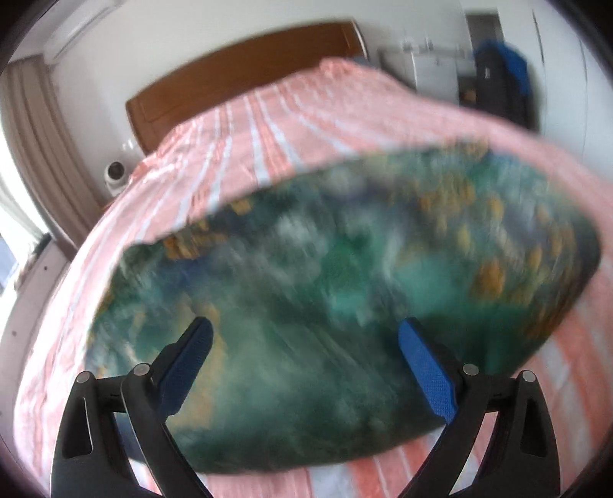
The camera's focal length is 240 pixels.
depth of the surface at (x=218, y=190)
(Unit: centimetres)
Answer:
Around 50.1 cm.
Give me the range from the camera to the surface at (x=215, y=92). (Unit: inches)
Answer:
Around 49.9 in.
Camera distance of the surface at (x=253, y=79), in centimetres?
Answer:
Around 126.0 cm.
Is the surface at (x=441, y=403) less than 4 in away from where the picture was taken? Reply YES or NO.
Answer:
YES.
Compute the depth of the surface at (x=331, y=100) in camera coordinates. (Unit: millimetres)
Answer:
Around 991 mm.
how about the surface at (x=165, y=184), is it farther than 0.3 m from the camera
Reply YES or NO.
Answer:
YES.
